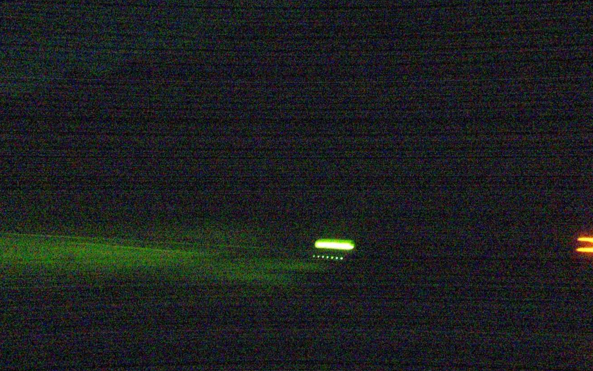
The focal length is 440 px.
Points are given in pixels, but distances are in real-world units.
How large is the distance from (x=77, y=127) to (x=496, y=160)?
29887mm

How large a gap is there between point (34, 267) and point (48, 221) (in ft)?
47.5

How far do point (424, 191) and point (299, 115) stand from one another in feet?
32.9

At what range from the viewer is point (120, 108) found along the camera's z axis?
30958 millimetres

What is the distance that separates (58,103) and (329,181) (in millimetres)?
27609

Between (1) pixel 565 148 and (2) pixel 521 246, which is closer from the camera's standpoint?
(2) pixel 521 246

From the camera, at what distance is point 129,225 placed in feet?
64.3

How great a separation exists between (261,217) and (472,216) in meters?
10.3

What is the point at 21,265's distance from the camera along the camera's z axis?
396 inches

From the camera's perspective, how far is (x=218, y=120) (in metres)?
28.2

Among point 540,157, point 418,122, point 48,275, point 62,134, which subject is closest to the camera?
point 48,275

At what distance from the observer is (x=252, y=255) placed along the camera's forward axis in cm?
1180

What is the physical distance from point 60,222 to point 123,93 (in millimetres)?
13608

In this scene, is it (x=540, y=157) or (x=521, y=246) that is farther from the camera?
(x=540, y=157)

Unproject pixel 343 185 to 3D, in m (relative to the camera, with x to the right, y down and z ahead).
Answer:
(2.16, 0.03, 20.37)

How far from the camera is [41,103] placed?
36.5 metres

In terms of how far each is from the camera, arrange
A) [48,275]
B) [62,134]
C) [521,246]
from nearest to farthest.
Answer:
[521,246] → [48,275] → [62,134]

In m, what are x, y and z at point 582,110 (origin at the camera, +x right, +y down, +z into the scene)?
(12.21, -3.05, 19.10)

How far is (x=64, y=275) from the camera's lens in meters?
8.73

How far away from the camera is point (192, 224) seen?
57.9 feet

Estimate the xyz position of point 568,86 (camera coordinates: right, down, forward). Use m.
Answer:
(11.65, -4.06, 19.21)

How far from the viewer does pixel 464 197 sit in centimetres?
1697
